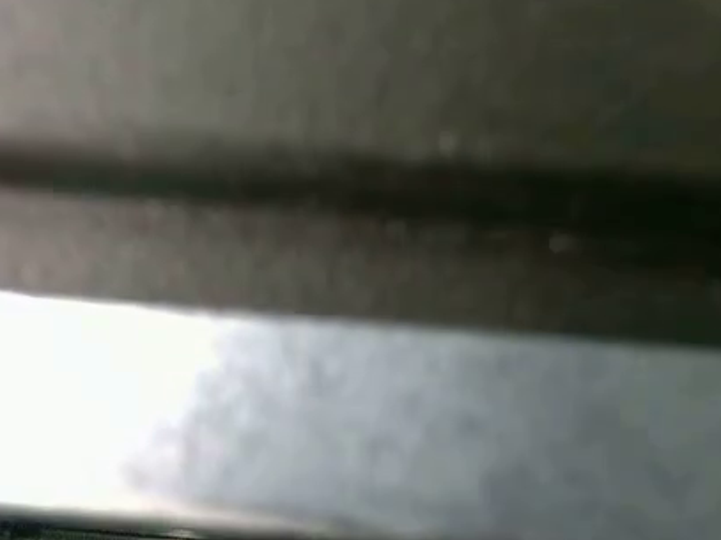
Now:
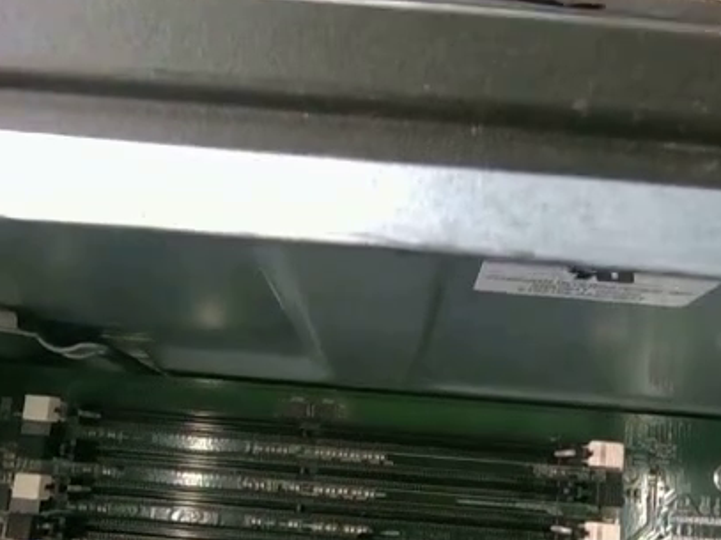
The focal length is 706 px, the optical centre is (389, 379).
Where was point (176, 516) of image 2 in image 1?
out of view
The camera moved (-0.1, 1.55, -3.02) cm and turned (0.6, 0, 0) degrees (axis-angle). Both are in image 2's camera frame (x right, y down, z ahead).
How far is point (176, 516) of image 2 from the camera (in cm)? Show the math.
In image 1: out of view, so can't triangulate
Depth ~ 19.3 cm
